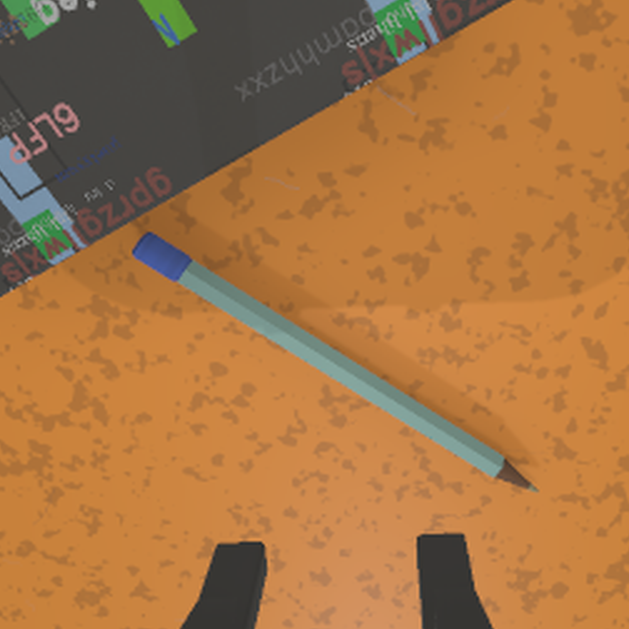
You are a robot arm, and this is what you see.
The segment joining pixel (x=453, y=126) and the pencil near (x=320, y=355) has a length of 8 centimetres.
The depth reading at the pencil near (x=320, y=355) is 18 centimetres.
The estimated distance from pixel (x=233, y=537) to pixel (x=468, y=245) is 13 centimetres.
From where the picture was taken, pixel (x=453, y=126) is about 16 centimetres away.
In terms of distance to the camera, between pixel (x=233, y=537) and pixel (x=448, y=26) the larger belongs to pixel (x=233, y=537).
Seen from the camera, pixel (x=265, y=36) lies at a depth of 10 centimetres.
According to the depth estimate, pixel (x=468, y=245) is 17 centimetres from the camera.
